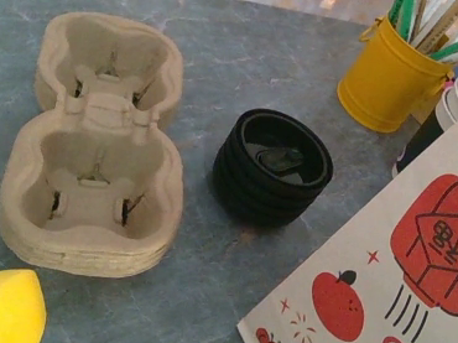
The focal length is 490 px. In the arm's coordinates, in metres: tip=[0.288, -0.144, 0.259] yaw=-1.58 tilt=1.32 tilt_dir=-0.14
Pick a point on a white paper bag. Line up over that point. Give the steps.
White paper bag: at (396, 316)
Spot straight below the gripper: below the image
Error right in the image: about 0.112 m
Error up in the image: about 0.060 m
Image right, in the arm's axes = (cos(yaw), sin(yaw)) = (cos(-1.58), sin(-1.58)) = (-0.009, -1.000)
Image up, in the arm's axes = (-sin(yaw), cos(yaw)) = (1.000, -0.009)
Move = error right * image right + error up * image up = 0.112 * (-0.009, -1.000) + 0.060 * (1.000, -0.009) = (0.059, -0.113) m
Goal = tip + move = (0.288, -0.144) + (0.059, -0.113) = (0.347, -0.257) m
Distance to move = sqrt(0.059^2 + (-0.113)^2) = 0.127 m
Lined up before moving (within 0.02 m)? 0.127 >= 0.02, so no
